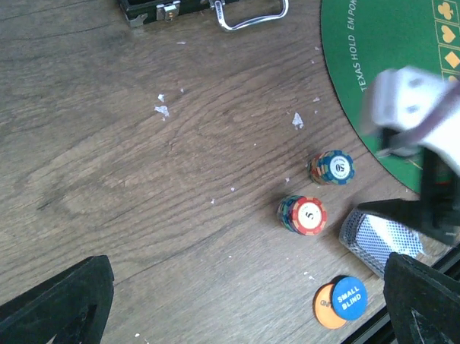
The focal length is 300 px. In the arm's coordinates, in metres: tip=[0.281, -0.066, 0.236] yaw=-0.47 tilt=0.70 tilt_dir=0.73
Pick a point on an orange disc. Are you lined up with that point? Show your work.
Orange disc: at (327, 317)
Where the gripper would land if lowered straight down: (185, 242)
Offset right in the picture: about 0.162 m
Offset up in the picture: about -0.088 m
Picture right, in the arm's axes = (cos(yaw), sin(yaw)) = (cos(-0.47), sin(-0.47)) = (0.892, -0.453)
Picture up, in the arm's axes = (-sin(yaw), cos(yaw)) = (0.453, 0.892)
Move = offset right * picture right + offset up * picture up = 0.162 * (0.892, -0.453) + (-0.088) * (0.453, 0.892) = (0.105, -0.152) m
New position = tip + move = (0.281, -0.066) + (0.105, -0.152) = (0.386, -0.218) m
Distance to move = sqrt(0.105^2 + (-0.152)^2) = 0.185 m
Lined up (within 0.02 m)? 0.185 >= 0.02, so no
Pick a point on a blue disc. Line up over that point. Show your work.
Blue disc: at (348, 298)
Where the gripper would land if lowered straight down: (185, 242)
Offset right in the picture: about 0.190 m
Offset up in the picture: about -0.069 m
Picture right, in the arm's axes = (cos(yaw), sin(yaw)) = (cos(-0.47), sin(-0.47)) = (0.892, -0.453)
Picture up, in the arm's axes = (-sin(yaw), cos(yaw)) = (0.453, 0.892)
Move = offset right * picture right + offset up * picture up = 0.190 * (0.892, -0.453) + (-0.069) * (0.453, 0.892) = (0.138, -0.148) m
New position = tip + move = (0.281, -0.066) + (0.138, -0.148) = (0.419, -0.214) m
Distance to move = sqrt(0.138^2 + (-0.148)^2) = 0.202 m
Lined up already (within 0.02 m)? 0.202 >= 0.02, so no
